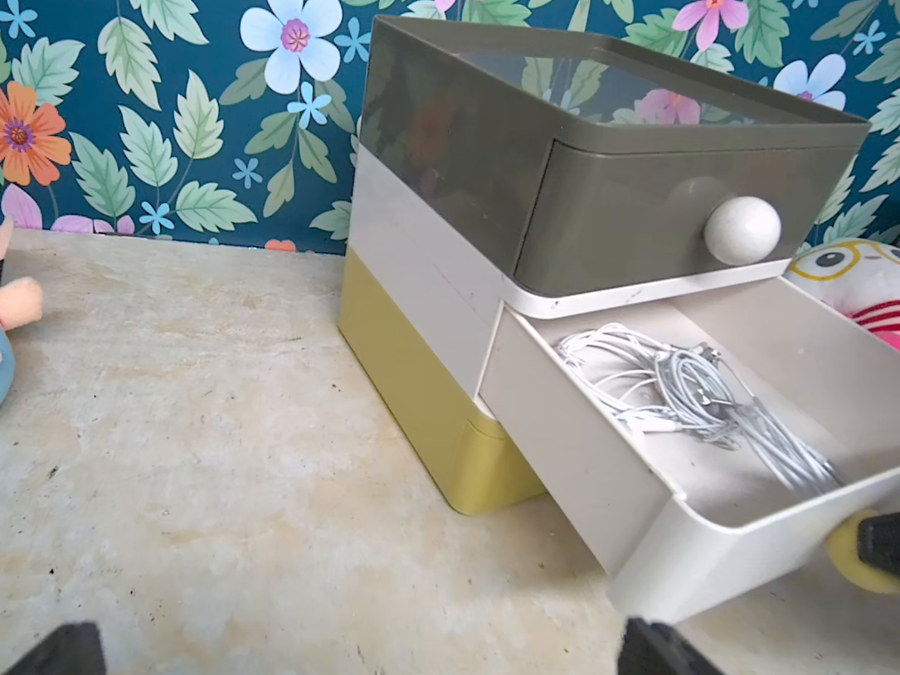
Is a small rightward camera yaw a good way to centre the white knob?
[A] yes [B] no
A

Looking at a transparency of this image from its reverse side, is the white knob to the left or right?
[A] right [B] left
B

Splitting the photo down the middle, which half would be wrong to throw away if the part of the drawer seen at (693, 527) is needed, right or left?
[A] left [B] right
B

